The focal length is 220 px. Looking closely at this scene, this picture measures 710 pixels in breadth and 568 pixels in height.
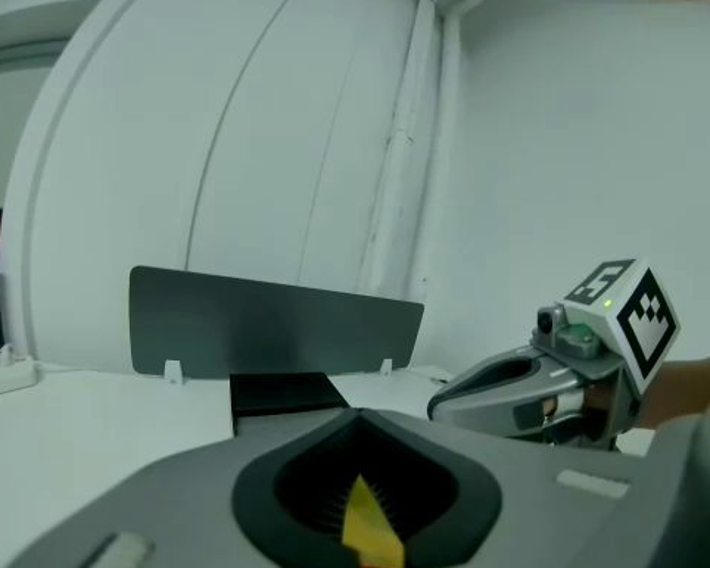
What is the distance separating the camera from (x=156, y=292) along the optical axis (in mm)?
354

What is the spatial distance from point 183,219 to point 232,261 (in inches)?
6.26

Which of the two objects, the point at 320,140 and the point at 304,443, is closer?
the point at 304,443

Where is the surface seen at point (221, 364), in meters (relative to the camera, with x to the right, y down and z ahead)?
(-0.304, 0.179, 0.443)

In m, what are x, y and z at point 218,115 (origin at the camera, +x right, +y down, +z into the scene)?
(-0.349, -0.441, 0.450)

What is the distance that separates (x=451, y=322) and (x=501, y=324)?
8.18 inches

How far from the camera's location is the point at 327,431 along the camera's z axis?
0.261ft

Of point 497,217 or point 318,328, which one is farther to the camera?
point 497,217

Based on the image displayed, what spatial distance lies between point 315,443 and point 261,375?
0.39 m

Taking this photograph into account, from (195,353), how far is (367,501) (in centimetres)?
43.5

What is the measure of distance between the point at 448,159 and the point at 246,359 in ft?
3.15

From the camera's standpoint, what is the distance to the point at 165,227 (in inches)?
17.10

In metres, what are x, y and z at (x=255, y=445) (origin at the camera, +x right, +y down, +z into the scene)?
(-0.034, 0.054, 0.061)

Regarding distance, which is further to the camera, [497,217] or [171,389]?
[497,217]

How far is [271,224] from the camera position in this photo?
57.6cm

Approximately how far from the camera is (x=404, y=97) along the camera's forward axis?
0.67 meters

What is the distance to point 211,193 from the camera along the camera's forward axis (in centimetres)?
48.4

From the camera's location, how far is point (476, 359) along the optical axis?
776mm

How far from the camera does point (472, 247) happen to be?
87.2cm

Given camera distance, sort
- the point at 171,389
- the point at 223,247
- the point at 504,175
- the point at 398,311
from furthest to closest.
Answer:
the point at 504,175 > the point at 398,311 > the point at 223,247 > the point at 171,389

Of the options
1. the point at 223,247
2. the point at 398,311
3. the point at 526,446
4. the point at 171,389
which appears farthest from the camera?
the point at 398,311

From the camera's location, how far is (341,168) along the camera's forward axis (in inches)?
25.65

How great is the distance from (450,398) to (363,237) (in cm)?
63.2
